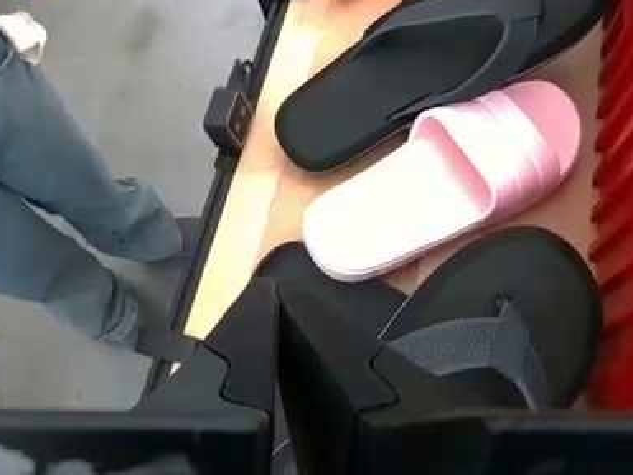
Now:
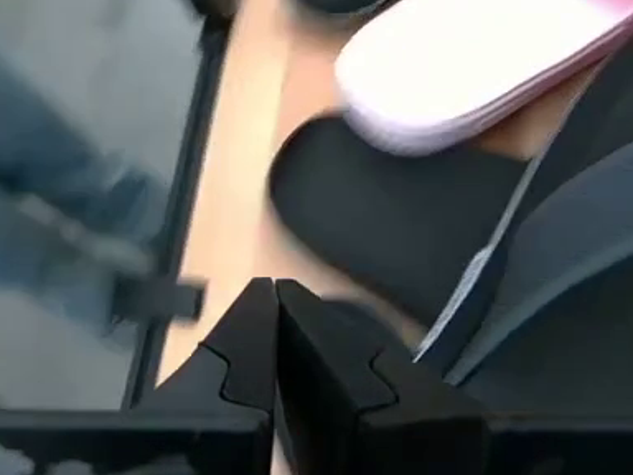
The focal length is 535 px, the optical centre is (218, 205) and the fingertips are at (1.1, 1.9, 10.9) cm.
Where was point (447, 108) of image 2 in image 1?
[364, 260]
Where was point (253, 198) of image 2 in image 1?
[244, 274]
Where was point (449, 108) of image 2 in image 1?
[364, 260]
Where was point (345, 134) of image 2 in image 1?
[304, 259]
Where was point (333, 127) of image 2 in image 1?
[300, 250]
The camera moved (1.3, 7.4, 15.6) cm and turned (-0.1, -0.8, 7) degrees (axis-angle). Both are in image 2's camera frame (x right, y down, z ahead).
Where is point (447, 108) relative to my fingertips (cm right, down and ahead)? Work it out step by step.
Same point in image 1: (364, 260)
Lens distortion: small
Without the rotation = (364, 260) rotated by (0.1, 0.8, -7) degrees = (378, 241)
Disparity in y = 241 − 108 = 133 px
Pixels from centre = 241 − 205 = 36 px
Depth = (focal length × move down − pixels from centre × move ahead) ÷ disparity = (535 × 7.4 − 36 × 15.6) ÷ 133 = (3959 − 561.6) ÷ 133 = 3397.4 ÷ 133 = 25.5 cm
Right of the camera = (x − centre x) × depth ÷ focal length = (447 − 218) × 25.5 ÷ 535 = 10.9 cm
Down from the camera = (y − centre y) × depth ÷ focal length = (108 − 205) × 25.5 ÷ 535 = -4.6 cm
Offset = (right, down, depth) − fingertips = (10.9, -4.6, 25.5) − (1.1, 1.9, 10.9) = (9.8, -6.5, 14.6) cm
Is that point where the fingertips would close? no
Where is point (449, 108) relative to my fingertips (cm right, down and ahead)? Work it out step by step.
Same point in image 1: (364, 260)
Lens distortion: small
Without the rotation = (364, 260) rotated by (0.1, 0.8, -7) degrees = (378, 241)
Disparity in y = 241 − 108 = 133 px
Pixels from centre = 241 − 205 = 36 px
Depth = (focal length × move down − pixels from centre × move ahead) ÷ disparity = (535 × 7.4 − 36 × 15.6) ÷ 133 = (3959 − 561.6) ÷ 133 = 3397.4 ÷ 133 = 25.5 cm
Right of the camera = (x − centre x) × depth ÷ focal length = (449 − 218) × 25.5 ÷ 535 = 11.0 cm
Down from the camera = (y − centre y) × depth ÷ focal length = (108 − 205) × 25.5 ÷ 535 = -4.6 cm
Offset = (right, down, depth) − fingertips = (11.0, -4.6, 25.5) − (1.1, 1.9, 10.9) = (9.9, -6.5, 14.6) cm
Is that point where the fingertips would close? no
